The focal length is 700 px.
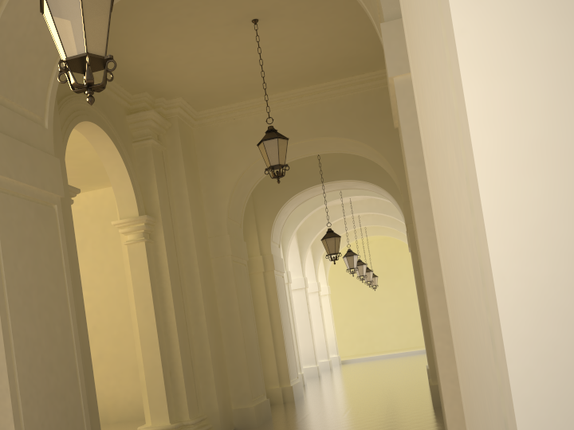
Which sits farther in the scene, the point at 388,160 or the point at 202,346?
the point at 388,160

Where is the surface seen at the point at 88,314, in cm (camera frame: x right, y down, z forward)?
(-571, 282, 1957)

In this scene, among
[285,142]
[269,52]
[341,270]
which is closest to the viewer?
[285,142]

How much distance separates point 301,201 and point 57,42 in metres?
15.8

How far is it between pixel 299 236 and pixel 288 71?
1503 cm

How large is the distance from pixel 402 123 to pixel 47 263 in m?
3.75

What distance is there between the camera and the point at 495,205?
90 centimetres

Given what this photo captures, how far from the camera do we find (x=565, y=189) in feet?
2.91

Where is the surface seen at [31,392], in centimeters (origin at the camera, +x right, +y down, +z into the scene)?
(-234, 161, 612)

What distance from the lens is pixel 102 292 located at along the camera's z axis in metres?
19.6

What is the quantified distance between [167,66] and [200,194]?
3.12 m

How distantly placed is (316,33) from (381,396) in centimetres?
864

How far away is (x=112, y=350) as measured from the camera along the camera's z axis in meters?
19.3

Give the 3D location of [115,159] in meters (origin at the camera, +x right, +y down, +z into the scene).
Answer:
(-2.99, -0.96, 12.29)

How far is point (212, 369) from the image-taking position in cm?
1311

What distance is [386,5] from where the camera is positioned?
5668mm

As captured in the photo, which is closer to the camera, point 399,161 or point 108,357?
point 399,161

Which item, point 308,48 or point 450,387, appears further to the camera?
point 308,48

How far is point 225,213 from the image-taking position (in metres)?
14.6

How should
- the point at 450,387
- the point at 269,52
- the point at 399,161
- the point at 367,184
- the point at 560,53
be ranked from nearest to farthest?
the point at 560,53 → the point at 450,387 → the point at 269,52 → the point at 399,161 → the point at 367,184

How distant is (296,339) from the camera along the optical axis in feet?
77.5

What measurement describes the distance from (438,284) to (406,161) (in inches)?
38.5

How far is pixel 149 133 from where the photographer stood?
43.6 ft
